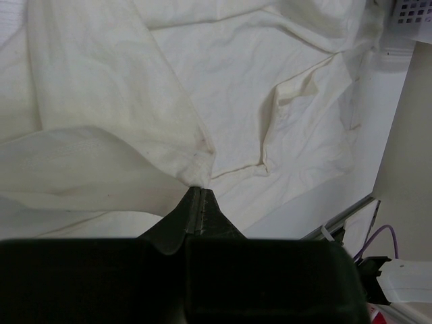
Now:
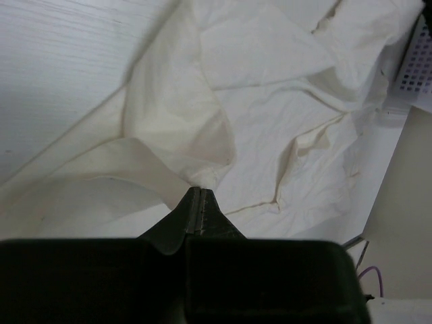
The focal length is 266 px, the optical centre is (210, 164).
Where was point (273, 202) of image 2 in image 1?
[259, 164]
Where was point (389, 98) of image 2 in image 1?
[387, 34]
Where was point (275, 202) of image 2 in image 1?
[261, 163]
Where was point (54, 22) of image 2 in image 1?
out of view
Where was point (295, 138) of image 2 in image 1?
[275, 87]
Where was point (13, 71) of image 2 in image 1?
out of view
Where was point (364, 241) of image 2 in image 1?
[375, 201]
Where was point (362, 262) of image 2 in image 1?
[374, 223]
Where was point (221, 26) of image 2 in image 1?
out of view
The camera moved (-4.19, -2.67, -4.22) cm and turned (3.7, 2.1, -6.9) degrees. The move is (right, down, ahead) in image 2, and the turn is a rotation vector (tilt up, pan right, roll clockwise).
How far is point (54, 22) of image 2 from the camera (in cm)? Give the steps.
Same point in image 1: out of view, so can't triangulate
Depth ≈ 16.2 cm
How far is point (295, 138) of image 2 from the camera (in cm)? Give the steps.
Same point in image 1: (275, 87)
Lens distortion: small
Without the rotation = (275, 87) rotated by (-3.7, -2.1, 6.9) degrees = (271, 113)
Parallax in y = 113 - 138 = -25 px
Pixels from centre = 113 - 164 = -51 px
Depth = (focal length × move down - pixels from centre × move ahead) / parallax = (266 × (-2.67) - (-51) × (-4.22)) / (-25) = (-710.22 - 215.22) / (-25) = -925.44 / (-25) = 37.0 cm
